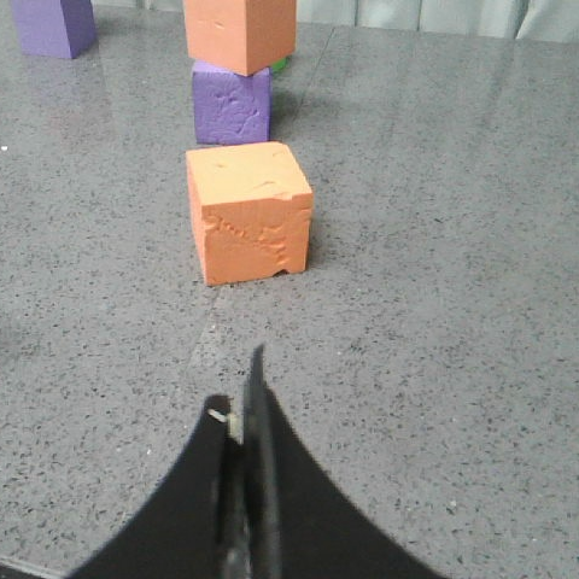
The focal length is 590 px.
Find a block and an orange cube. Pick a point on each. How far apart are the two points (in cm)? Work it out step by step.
Block: at (251, 198), depth ≈ 32.3 cm
Orange cube: at (240, 36), depth ≈ 42.0 cm
Offset across the image ≈ 12.6 cm
Depth offset = 42.0 − 32.3 = 9.7 cm
Distance = √(offset across the image² + depth offset²) = √(12.6² + 9.7²) = 15.9 cm
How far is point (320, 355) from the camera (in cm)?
31.7
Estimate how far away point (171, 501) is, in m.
0.08
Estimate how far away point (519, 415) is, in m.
0.29
